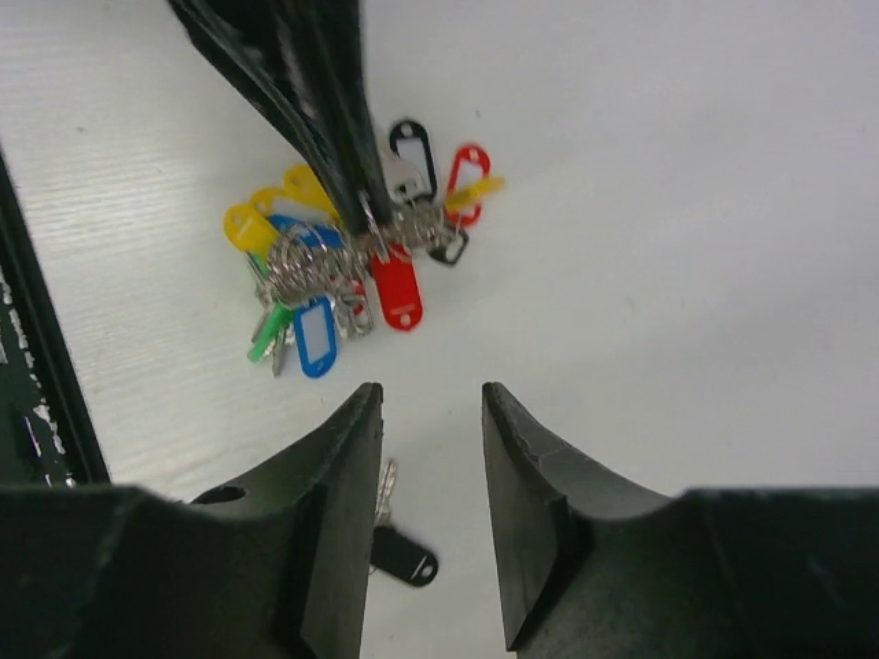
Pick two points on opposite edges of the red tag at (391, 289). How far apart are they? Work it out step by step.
True size ≈ 2.2 cm
Endpoints: (377, 293), (416, 283)
Apparent size = sqrt((416 - 377)^2 + (293 - 283)^2) = 40 px
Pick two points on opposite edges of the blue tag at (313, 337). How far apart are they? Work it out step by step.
True size ≈ 1.9 cm
Endpoints: (297, 341), (334, 334)
Apparent size = sqrt((334 - 297)^2 + (341 - 334)^2) = 38 px
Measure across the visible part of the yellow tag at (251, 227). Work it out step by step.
True size ≈ 2.0 cm
Endpoints: (234, 245), (263, 217)
Apparent size = sqrt((263 - 234)^2 + (245 - 217)^2) = 40 px
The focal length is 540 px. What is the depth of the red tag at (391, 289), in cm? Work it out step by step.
Depth = focal length * true size / apparent size = 540 * 2.2 / 40 = 29.7 cm
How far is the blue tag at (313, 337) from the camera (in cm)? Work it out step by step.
Depth = focal length * true size / apparent size = 540 * 1.9 / 38 = 27.0 cm
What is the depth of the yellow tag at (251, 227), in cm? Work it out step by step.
Depth = focal length * true size / apparent size = 540 * 2.0 / 40 = 27.0 cm
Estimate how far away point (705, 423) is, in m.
0.358
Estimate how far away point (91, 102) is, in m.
0.249
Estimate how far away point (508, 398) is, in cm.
12.7
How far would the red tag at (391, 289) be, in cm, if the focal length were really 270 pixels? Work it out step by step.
Depth = focal length * true size / apparent size = 270 * 2.2 / 40 = 14.8 cm
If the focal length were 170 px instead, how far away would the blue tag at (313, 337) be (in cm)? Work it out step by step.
Depth = focal length * true size / apparent size = 170 * 1.9 / 38 = 8.5 cm
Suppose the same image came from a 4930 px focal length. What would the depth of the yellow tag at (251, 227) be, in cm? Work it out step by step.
Depth = focal length * true size / apparent size = 4930 * 2.0 / 40 = 246.5 cm
